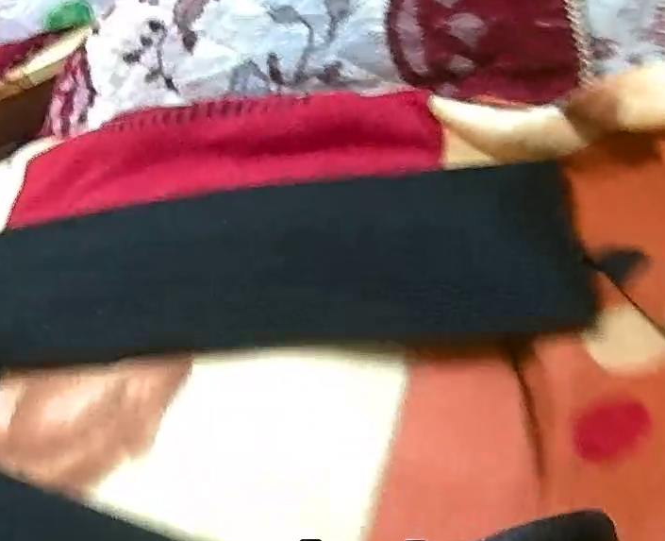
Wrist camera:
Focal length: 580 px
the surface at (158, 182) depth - 0.37 m
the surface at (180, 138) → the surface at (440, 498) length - 0.29 m
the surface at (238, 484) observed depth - 0.21 m
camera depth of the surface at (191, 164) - 0.37 m
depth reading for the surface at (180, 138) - 0.37 m
